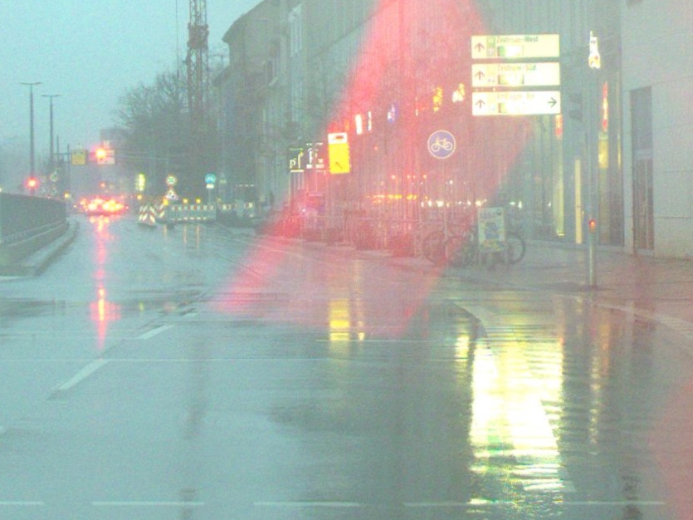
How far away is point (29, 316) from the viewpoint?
5263 centimetres

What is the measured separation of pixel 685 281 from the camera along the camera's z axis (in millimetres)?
56649

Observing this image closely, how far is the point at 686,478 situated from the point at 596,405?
7.55ft

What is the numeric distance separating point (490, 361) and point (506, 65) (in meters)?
5.89

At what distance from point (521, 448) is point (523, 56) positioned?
25.6ft

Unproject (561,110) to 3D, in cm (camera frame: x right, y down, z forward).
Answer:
(428, -297, 5681)

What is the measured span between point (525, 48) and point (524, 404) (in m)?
7.06

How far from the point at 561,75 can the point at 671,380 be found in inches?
252

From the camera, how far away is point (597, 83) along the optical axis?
56729mm

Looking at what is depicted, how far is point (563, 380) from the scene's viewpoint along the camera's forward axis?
187 feet

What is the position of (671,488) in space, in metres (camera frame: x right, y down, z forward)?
(6.42, 4.50, 56.56)

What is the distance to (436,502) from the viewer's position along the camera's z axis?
2237 inches

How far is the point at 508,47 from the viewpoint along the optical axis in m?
56.8

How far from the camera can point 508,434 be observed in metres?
57.1

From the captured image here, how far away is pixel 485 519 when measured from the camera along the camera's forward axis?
56.9 metres

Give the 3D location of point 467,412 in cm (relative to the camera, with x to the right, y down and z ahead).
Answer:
(241, 303, 5698)

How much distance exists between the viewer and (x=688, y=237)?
192ft

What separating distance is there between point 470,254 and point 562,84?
625 centimetres
